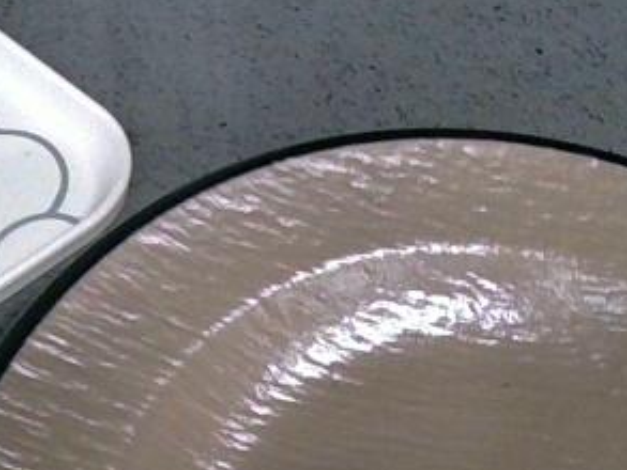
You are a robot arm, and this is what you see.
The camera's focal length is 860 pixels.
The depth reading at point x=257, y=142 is 280 mm.
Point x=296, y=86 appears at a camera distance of 300 mm.
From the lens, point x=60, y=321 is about 168 mm away.
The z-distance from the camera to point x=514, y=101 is 306 mm.
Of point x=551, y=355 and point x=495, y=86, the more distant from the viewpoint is point x=495, y=86.
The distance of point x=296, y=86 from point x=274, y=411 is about 145 mm.
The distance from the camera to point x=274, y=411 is 186 mm.
